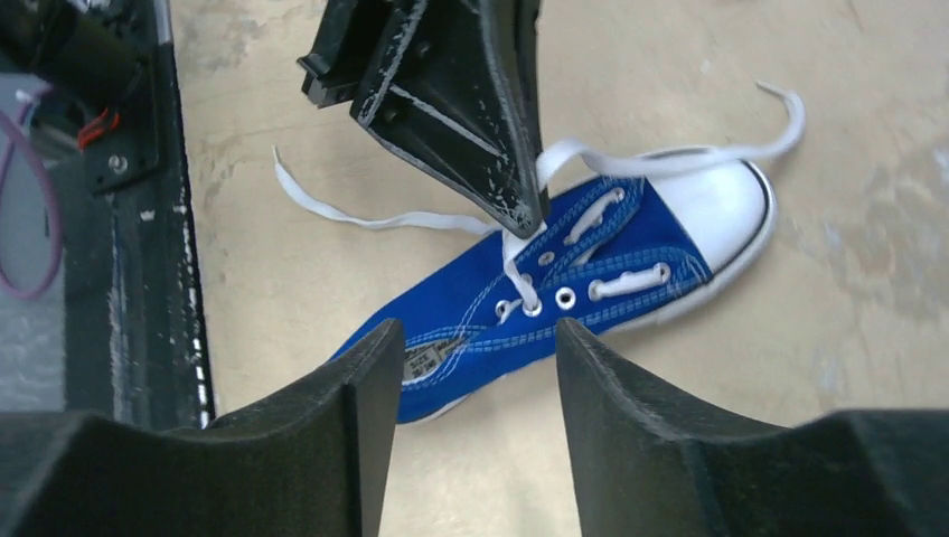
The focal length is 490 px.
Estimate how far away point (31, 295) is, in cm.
37.5
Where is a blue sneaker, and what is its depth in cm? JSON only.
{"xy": [657, 229], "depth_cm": 24.2}
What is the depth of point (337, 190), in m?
0.344
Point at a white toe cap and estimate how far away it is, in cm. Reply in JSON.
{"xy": [716, 196], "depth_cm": 24.0}
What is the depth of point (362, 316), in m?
0.315
